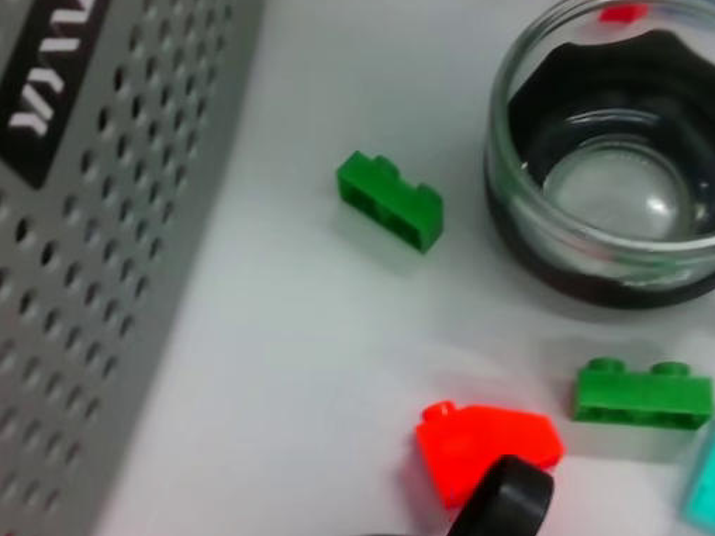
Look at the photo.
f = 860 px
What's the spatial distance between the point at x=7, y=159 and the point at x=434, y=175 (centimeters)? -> They're about 13.5 centimetres apart.
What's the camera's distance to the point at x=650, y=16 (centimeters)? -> It's about 22.2 centimetres away.
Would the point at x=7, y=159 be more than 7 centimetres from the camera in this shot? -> Yes.
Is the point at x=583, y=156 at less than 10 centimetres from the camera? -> No.
